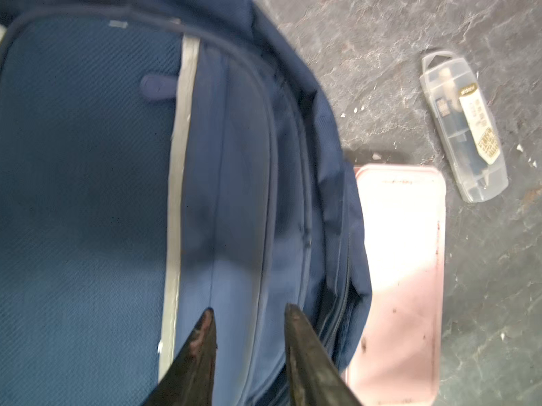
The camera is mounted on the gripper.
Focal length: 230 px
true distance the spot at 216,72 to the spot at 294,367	0.134 m
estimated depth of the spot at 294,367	0.080 m
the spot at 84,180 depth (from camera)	0.117 m
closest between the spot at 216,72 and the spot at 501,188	the spot at 216,72
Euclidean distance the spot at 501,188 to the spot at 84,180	0.364 m
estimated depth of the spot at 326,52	0.215 m
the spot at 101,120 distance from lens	0.114 m
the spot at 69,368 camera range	0.116 m
